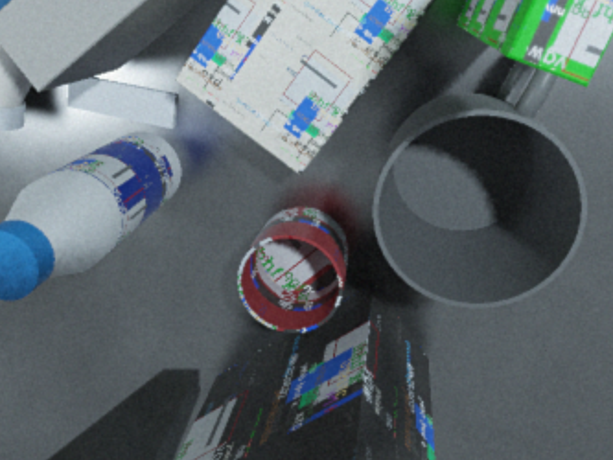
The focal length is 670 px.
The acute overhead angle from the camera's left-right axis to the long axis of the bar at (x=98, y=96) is 10 degrees.
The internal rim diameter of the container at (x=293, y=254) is 54 mm.
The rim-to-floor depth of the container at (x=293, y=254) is 46 mm.
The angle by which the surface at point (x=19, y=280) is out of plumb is 90 degrees.
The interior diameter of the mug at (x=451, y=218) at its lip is 88 mm.
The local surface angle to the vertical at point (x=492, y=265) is 3 degrees.
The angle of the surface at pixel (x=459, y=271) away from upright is 2 degrees.
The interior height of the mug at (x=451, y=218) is 84 mm.
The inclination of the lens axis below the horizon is 68 degrees.
